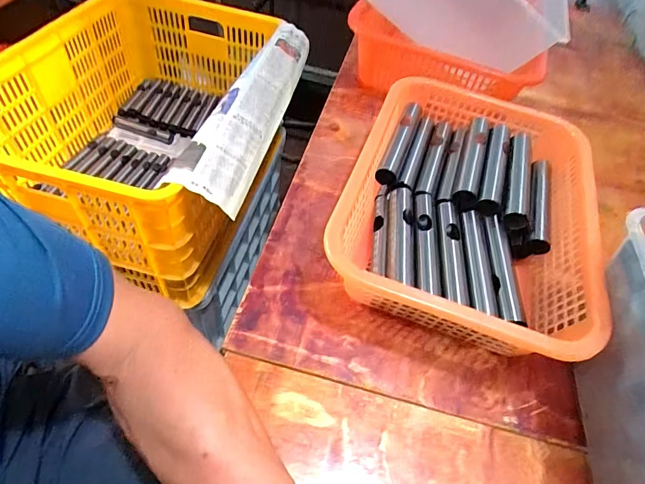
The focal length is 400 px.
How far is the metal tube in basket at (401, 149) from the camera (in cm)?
48.5
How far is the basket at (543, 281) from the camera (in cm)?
45.5
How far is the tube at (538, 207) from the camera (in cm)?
48.1
